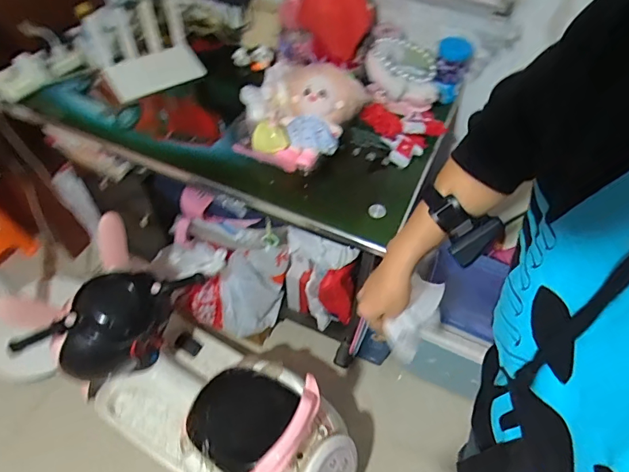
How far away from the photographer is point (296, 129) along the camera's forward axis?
839mm

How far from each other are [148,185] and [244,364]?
520mm

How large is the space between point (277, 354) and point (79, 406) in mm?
582

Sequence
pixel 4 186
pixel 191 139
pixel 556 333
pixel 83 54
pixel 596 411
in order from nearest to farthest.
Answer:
1. pixel 596 411
2. pixel 556 333
3. pixel 191 139
4. pixel 83 54
5. pixel 4 186

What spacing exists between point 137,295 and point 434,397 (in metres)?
0.888

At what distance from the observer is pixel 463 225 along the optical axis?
517 millimetres

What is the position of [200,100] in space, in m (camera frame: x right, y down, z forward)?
(-0.275, -0.327, 1.045)

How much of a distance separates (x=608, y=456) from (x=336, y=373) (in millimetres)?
1155

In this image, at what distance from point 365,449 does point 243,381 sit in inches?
17.98

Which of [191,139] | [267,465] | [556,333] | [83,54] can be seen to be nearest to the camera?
[556,333]

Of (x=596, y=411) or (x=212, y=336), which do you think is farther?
(x=212, y=336)

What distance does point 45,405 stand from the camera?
4.013 ft

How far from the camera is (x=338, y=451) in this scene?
92.7 cm

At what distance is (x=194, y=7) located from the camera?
1.157m

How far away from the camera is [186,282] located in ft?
3.308

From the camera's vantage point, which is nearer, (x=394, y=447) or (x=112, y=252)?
(x=112, y=252)

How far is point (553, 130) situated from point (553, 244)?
0.928ft

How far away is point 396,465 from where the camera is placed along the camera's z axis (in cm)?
118.3

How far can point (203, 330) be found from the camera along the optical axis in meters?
1.262

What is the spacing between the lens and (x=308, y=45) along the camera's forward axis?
1033 mm

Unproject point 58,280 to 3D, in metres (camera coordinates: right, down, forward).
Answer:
(-0.815, 0.142, 1.381)

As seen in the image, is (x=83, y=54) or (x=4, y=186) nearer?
(x=83, y=54)

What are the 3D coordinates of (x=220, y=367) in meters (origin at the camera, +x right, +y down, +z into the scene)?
(-0.273, 0.382, 1.260)
